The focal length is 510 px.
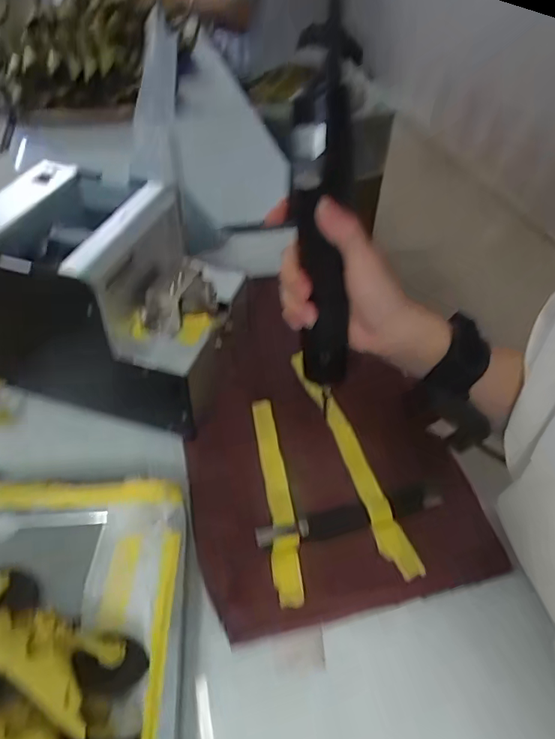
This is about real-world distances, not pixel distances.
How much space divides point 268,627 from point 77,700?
0.110 m

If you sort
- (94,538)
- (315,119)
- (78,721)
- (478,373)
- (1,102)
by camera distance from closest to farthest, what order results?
1. (78,721)
2. (315,119)
3. (94,538)
4. (478,373)
5. (1,102)

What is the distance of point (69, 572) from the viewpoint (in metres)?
0.337

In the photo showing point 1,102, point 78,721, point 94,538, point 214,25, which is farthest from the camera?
point 214,25

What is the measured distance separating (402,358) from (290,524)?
14.6cm

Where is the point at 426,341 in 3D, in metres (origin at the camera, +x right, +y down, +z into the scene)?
(0.109, -0.021, 0.374)

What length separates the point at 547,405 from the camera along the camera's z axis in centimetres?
34.7

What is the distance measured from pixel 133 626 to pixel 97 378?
0.185 metres

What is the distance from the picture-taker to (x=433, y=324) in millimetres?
368

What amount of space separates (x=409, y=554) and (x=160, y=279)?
0.266 m

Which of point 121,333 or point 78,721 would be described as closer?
point 78,721

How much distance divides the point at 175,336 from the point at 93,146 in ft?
2.169

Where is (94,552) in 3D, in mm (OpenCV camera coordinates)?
(-124, 123, 346)

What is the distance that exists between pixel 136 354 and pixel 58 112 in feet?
2.047

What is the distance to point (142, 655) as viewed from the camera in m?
0.294

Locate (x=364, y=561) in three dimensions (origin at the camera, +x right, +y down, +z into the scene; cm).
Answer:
(5.7, 12.6, 33.4)

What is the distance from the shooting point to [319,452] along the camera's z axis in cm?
40.0

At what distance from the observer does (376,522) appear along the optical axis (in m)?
0.353

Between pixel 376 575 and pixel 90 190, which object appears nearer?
pixel 376 575

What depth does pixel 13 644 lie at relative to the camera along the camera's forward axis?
0.268 metres

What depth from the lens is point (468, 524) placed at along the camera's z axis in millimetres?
361

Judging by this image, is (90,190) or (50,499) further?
(90,190)

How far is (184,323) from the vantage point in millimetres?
375
